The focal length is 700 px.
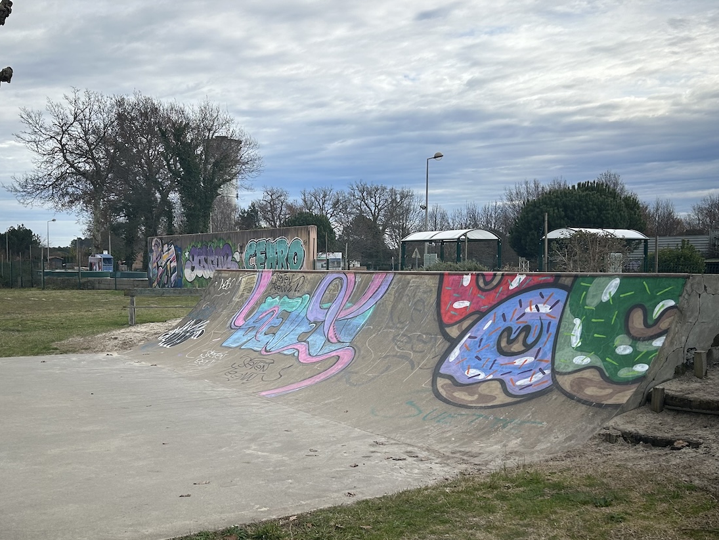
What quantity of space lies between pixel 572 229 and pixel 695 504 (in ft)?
92.6

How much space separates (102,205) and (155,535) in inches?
1668

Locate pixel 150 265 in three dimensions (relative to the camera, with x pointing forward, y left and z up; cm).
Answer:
(3772, 1145, 26)

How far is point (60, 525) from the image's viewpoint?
4371mm

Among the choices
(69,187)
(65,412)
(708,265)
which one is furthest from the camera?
(69,187)

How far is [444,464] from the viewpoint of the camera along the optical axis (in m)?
6.01

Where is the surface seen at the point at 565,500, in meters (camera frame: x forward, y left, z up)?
(4.82, -1.40, -1.58)

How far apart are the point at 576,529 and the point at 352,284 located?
7.97m

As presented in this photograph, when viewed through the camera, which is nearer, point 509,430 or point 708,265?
point 509,430

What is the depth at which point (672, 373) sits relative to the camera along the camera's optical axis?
22.8 ft

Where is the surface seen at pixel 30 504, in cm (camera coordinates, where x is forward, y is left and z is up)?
(478, 234, -166)

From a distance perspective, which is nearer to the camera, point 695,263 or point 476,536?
point 476,536

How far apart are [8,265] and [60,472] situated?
44956 mm

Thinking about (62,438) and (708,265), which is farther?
(708,265)

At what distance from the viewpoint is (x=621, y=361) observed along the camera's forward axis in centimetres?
710

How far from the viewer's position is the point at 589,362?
288 inches

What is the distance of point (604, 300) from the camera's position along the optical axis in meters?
7.80

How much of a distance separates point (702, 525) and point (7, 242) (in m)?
69.5

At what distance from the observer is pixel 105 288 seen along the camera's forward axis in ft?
135

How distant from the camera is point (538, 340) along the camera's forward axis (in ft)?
26.5

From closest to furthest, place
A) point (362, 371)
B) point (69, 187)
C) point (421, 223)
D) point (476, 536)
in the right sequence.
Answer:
point (476, 536) → point (362, 371) → point (69, 187) → point (421, 223)

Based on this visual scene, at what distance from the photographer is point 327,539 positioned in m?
4.21

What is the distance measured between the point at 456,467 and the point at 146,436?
312 cm
